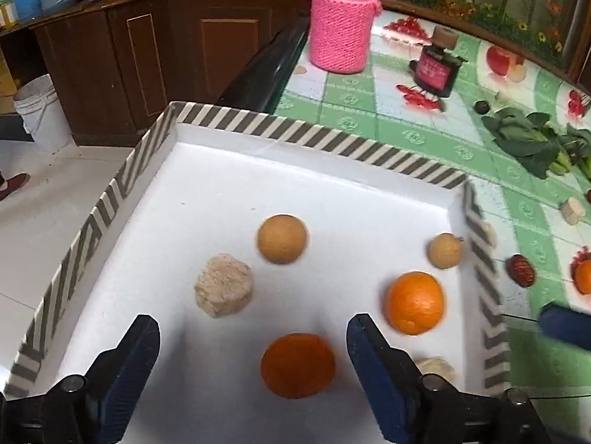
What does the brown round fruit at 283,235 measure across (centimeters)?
2.7 centimeters.
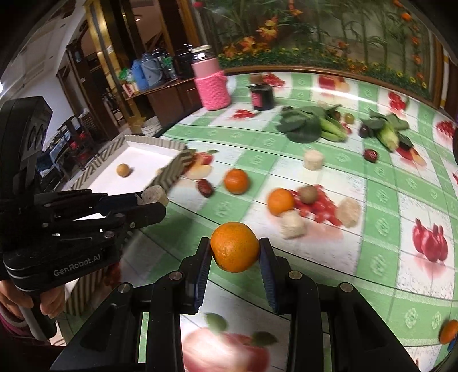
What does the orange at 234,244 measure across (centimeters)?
2.9 centimeters.
